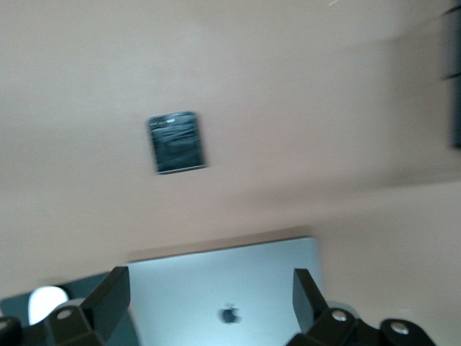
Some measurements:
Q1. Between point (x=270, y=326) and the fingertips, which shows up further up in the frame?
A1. the fingertips

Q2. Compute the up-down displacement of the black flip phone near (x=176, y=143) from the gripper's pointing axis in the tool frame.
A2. up 75 millimetres

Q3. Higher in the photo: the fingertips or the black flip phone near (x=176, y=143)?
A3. the black flip phone near (x=176, y=143)

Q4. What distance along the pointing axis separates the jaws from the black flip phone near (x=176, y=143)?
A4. about 266 millimetres

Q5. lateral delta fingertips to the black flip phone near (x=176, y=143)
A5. left 70 millimetres

